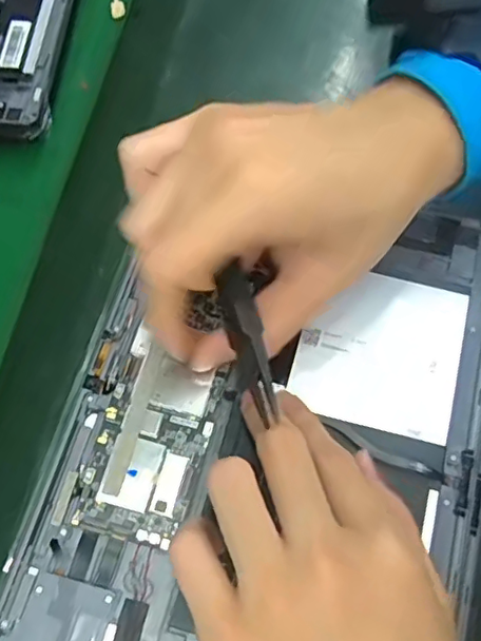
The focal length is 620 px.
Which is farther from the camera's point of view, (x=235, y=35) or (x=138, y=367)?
(x=235, y=35)

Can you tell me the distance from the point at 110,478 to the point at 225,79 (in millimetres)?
319

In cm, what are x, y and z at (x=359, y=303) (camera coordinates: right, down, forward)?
(5.3, -0.6, 28.0)

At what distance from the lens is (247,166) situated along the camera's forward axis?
8.48 inches

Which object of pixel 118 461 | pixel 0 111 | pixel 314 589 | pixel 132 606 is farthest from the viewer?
pixel 0 111

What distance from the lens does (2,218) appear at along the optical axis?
1.402 feet

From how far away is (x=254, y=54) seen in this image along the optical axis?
46.9 cm

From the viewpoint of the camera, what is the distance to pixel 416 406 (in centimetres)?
26.1

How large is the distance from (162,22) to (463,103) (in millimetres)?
293

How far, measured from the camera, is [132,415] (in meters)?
0.26

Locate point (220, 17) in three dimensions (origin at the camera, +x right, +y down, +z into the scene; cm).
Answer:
(-1.5, -21.5, 47.4)

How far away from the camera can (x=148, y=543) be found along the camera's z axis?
23.1 cm

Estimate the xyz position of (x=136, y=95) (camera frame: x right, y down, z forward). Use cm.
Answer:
(-7.4, -15.5, 45.5)

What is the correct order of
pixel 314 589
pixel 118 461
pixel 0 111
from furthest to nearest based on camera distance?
pixel 0 111
pixel 118 461
pixel 314 589

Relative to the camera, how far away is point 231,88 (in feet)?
1.50

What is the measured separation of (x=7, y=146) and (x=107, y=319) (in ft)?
0.71

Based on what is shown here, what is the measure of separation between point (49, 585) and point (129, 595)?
0.100ft

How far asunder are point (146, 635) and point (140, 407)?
0.295 feet

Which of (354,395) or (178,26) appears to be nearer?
(354,395)

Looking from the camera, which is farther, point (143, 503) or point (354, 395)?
point (354, 395)

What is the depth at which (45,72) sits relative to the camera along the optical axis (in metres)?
0.44

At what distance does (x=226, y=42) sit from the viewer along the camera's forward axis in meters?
0.47

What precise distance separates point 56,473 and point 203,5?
37.4 cm
